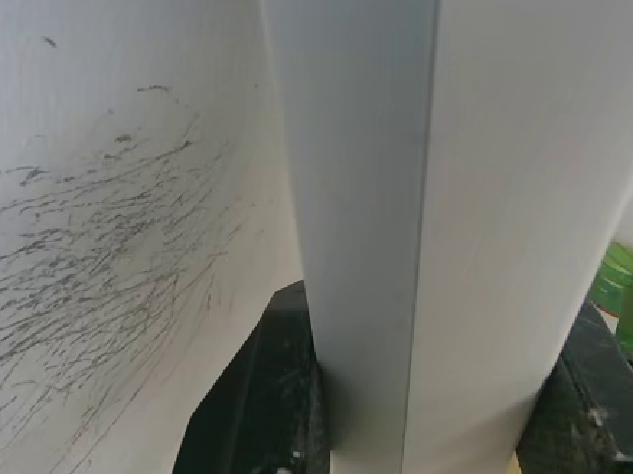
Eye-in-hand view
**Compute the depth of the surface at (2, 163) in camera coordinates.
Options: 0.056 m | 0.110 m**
0.110 m

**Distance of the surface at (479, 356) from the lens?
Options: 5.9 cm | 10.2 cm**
5.9 cm

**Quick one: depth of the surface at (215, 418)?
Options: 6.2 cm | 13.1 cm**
6.2 cm

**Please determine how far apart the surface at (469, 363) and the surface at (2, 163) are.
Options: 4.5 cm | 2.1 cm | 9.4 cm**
9.4 cm

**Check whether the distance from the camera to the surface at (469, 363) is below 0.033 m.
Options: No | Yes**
No

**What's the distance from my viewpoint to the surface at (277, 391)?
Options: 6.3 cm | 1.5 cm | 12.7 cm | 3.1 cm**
6.3 cm

